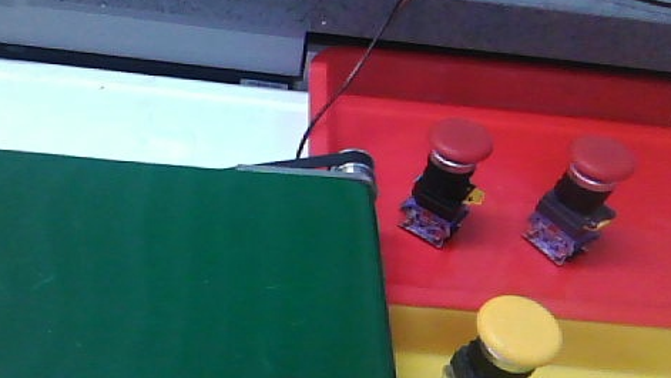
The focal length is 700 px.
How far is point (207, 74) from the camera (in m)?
0.565
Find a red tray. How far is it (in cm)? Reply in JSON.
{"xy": [654, 270], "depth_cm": 45.3}
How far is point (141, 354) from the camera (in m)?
0.299
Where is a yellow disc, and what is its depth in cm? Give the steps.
Position in the image: (520, 334)
Endpoints: (497, 296), (541, 365)
Size in the image = √((541 - 497)² + (365 - 296)²) = 82 px
Physical size ≈ 3.6 cm
Depth = focal length × physical size / size in the image = 700 × 3.6 / 82 = 30.7 cm
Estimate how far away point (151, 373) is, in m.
0.293
